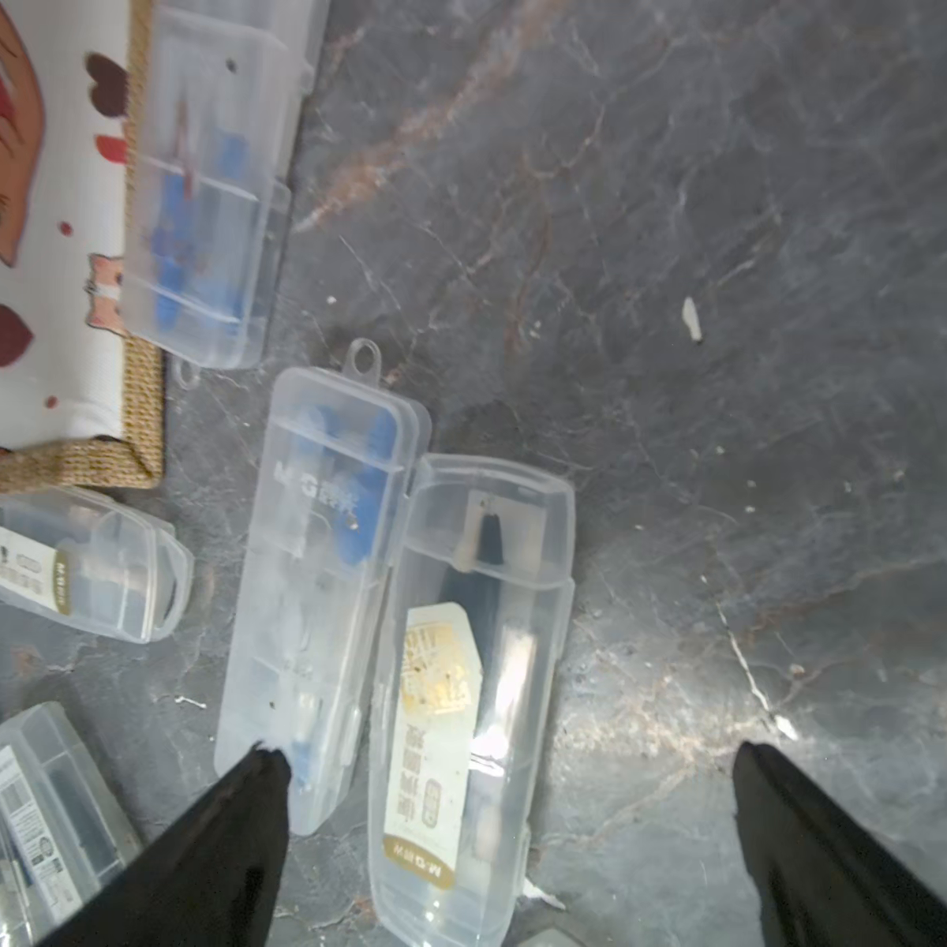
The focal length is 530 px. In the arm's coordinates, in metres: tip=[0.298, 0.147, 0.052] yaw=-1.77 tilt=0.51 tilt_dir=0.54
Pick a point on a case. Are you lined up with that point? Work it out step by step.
Case: at (346, 436)
Going straight down, the gripper lands at: (580, 663)
Error right in the image ≈ -0.058 m
Error up in the image ≈ 0.055 m
Image right, in the arm's axes = (cos(yaw), sin(yaw)) = (cos(-1.77), sin(-1.77)) = (-0.198, -0.980)
Image up, in the arm's axes = (-sin(yaw), cos(yaw)) = (0.980, -0.198)
Move = error right × image right + error up × image up = -0.058 × (-0.198, -0.980) + 0.055 × (0.980, -0.198) = (0.065, 0.046) m
Target = tip + move = (0.298, 0.147) + (0.065, 0.046) = (0.363, 0.193) m
Length of the move = √(0.065² + 0.046²) = 0.080 m
Lined up (within 0.02 m)? 0.080 ≥ 0.02, so no
